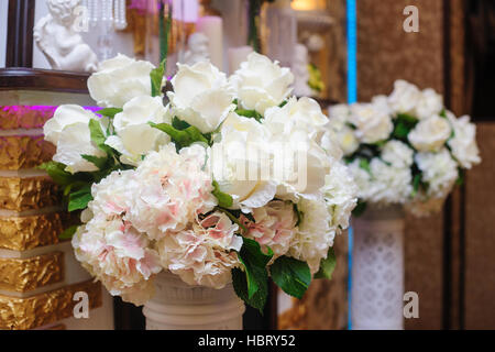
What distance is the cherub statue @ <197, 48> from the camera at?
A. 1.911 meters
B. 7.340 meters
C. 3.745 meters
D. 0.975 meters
A. 1.911 meters
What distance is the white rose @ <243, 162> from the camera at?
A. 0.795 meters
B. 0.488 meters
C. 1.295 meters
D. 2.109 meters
C. 1.295 meters
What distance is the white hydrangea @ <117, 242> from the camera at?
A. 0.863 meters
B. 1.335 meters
B. 1.335 meters
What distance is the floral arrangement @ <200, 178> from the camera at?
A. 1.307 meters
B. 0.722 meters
A. 1.307 meters
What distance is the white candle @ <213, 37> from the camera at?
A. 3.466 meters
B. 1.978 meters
B. 1.978 meters
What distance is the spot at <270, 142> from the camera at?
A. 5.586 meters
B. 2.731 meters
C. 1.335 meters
C. 1.335 meters
